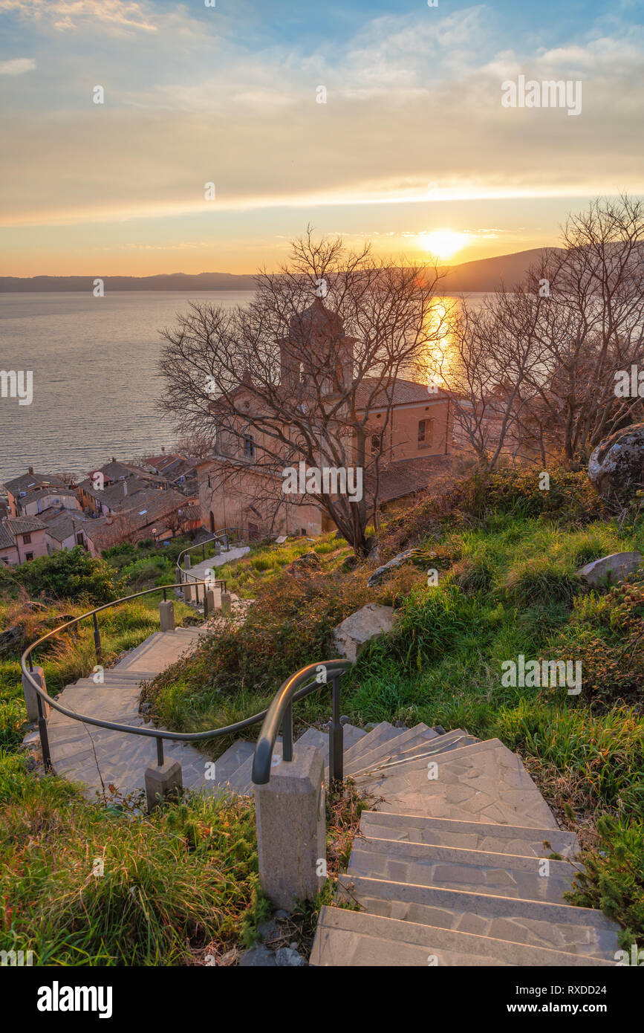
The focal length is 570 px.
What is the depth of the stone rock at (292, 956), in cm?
255.1
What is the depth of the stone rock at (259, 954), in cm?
258.2
